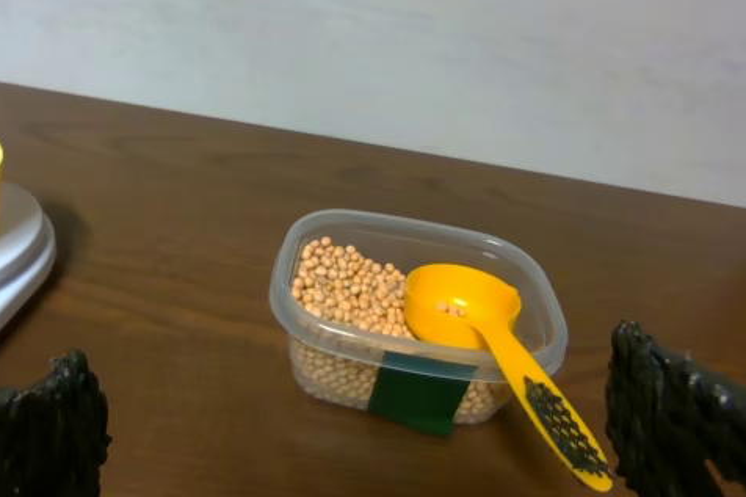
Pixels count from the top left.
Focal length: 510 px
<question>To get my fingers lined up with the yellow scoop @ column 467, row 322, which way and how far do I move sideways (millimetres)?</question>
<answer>right: 65 mm</answer>
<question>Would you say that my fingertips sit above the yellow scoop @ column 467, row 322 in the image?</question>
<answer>no</answer>
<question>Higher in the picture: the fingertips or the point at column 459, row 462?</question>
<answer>the fingertips</answer>
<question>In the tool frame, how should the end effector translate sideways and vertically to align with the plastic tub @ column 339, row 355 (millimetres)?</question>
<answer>left: 1 mm / down: 92 mm</answer>
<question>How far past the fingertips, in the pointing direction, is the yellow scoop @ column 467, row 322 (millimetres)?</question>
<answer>approximately 143 mm</answer>
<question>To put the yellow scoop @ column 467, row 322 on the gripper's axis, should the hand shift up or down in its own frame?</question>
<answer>down</answer>
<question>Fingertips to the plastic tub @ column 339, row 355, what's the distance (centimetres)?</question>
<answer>approximately 15.2 cm</answer>
